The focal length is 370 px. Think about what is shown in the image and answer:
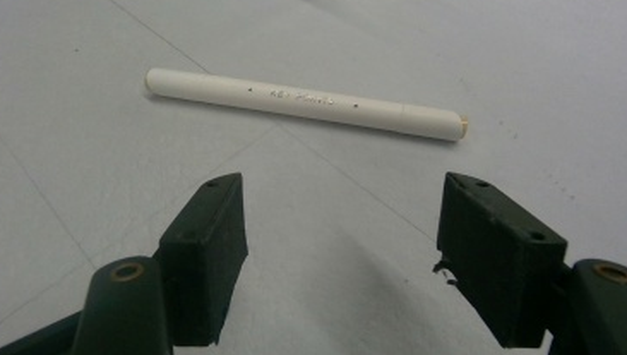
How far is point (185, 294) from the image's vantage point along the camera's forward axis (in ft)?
0.227

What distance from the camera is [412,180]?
15.4cm

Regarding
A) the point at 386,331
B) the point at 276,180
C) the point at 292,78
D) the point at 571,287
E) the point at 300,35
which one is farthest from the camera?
the point at 300,35

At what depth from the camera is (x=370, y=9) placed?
22.8 centimetres

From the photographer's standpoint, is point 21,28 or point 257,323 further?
point 21,28

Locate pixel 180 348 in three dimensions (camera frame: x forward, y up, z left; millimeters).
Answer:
(114, -53, 41)

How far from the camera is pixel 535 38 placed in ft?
0.703

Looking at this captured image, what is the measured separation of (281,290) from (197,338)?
5.6cm

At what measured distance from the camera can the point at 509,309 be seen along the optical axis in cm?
7.1

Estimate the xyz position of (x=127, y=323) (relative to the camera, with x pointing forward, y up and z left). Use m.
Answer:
(0.054, -0.021, 0.027)

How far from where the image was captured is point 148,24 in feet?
0.706

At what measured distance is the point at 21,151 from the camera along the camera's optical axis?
0.159 meters

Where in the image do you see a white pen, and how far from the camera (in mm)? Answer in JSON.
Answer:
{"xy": [304, 103], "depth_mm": 165}

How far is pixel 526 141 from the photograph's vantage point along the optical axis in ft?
0.553

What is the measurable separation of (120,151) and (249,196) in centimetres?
6.2

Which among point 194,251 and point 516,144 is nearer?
point 194,251

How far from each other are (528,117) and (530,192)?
0.045m

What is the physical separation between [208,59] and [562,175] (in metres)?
0.178
